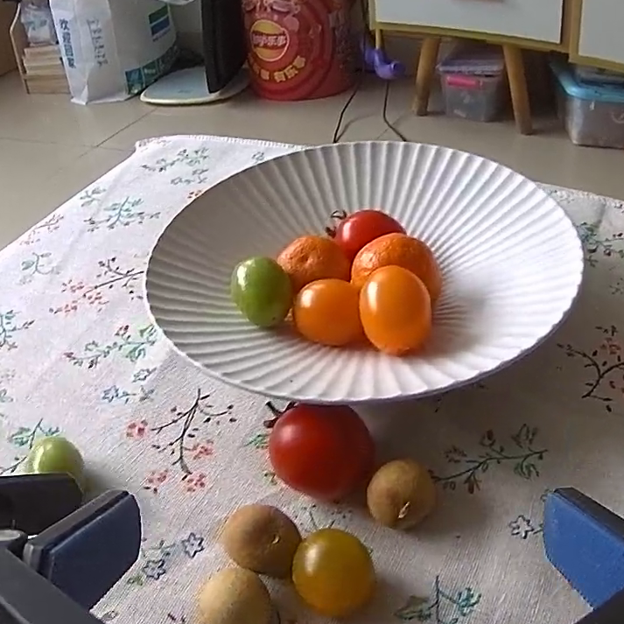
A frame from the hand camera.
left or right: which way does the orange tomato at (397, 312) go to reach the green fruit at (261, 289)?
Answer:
left
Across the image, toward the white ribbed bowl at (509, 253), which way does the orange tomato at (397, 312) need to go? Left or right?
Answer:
right
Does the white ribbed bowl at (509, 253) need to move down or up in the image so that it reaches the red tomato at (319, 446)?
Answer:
down
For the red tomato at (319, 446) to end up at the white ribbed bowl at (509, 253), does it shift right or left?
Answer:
right
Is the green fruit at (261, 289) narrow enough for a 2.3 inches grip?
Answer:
yes
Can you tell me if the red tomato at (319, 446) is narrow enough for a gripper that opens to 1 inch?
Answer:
no
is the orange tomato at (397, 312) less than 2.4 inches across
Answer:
yes
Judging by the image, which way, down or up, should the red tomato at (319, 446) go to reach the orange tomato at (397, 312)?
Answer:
up
